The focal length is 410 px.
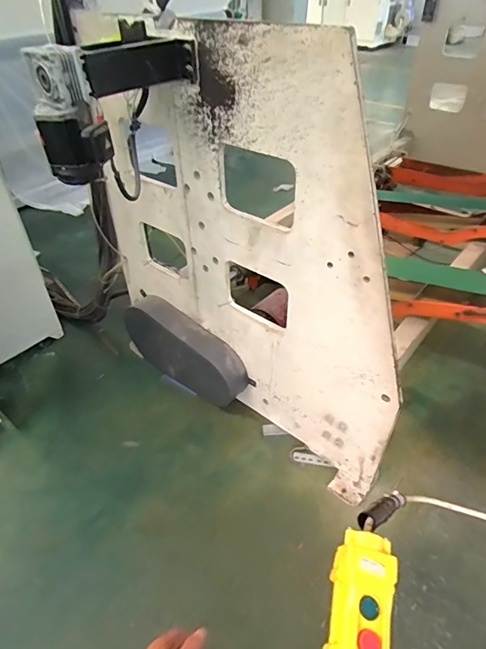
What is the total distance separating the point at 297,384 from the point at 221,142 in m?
0.986

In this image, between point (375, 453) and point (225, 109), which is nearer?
point (225, 109)

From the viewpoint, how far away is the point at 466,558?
1524 millimetres

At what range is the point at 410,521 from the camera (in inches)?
65.97

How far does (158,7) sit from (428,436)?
2043 millimetres

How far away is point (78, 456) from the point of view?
78.68 inches

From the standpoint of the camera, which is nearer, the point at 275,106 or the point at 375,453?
the point at 275,106

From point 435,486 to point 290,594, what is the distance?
0.802m

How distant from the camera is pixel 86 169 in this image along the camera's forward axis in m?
1.243

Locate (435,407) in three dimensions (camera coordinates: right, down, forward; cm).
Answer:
(94.2, 40.5, 202.4)

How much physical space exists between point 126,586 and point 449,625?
1225 mm

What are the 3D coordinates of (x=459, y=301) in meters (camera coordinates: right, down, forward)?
(1.043, -0.110, 1.996)

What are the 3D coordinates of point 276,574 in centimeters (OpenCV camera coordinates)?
(13.8, 103.5, 171.9)

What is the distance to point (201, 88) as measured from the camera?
4.235 feet

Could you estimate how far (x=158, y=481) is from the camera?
1926 mm

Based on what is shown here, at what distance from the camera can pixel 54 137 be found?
119.6cm

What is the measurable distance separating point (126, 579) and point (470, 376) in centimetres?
197.2

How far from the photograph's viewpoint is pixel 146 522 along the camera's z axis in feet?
6.005

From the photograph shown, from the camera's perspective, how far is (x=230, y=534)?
182.4 cm

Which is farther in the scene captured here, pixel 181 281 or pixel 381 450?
pixel 181 281

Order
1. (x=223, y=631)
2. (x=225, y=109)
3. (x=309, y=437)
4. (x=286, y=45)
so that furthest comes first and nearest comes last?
1. (x=309, y=437)
2. (x=223, y=631)
3. (x=225, y=109)
4. (x=286, y=45)

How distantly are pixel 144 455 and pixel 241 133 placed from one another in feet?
4.933

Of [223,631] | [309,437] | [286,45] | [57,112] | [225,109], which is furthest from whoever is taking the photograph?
[309,437]
